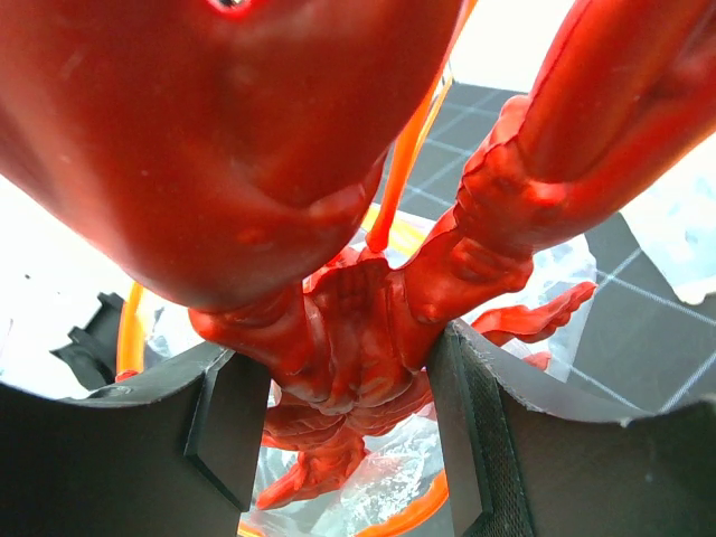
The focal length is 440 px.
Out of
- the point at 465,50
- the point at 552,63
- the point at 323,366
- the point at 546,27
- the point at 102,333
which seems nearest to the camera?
the point at 552,63

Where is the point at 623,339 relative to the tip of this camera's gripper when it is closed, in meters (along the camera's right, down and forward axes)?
(0.237, 0.045, 0.236)

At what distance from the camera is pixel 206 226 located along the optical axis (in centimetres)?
6.3

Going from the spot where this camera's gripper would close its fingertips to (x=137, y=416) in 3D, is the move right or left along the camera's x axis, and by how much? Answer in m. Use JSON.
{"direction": "left", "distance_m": 0.027}

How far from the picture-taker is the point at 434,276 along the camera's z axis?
0.351ft

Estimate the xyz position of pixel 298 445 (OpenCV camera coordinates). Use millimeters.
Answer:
(-22, 63, 154)

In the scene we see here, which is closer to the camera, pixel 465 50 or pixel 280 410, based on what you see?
pixel 280 410

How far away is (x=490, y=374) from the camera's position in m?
0.089

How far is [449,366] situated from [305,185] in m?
0.070

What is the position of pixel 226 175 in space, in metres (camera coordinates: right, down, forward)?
(-0.019, -0.013, 0.061)

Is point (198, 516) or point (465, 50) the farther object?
point (465, 50)

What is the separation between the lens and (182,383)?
81 mm

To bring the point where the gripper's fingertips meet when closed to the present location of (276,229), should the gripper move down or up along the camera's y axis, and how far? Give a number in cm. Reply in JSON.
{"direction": "up", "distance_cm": 2.4}

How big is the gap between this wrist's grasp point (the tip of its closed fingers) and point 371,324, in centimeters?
2.6

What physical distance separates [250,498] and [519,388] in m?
0.078

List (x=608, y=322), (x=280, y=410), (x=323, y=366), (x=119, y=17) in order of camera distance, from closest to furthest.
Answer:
1. (x=119, y=17)
2. (x=323, y=366)
3. (x=280, y=410)
4. (x=608, y=322)

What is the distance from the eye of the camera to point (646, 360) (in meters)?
0.365

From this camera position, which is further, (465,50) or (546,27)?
(465,50)

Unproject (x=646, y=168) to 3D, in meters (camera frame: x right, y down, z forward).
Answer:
(0.048, -0.017, 0.072)

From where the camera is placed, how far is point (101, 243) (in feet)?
0.208

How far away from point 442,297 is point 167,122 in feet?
0.243

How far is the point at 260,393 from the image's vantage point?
123 millimetres

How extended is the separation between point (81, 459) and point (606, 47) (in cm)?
8.6

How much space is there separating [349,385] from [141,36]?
100mm

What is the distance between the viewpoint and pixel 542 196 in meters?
0.078

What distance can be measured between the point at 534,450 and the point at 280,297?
0.172ft

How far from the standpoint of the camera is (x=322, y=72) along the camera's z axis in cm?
5.4
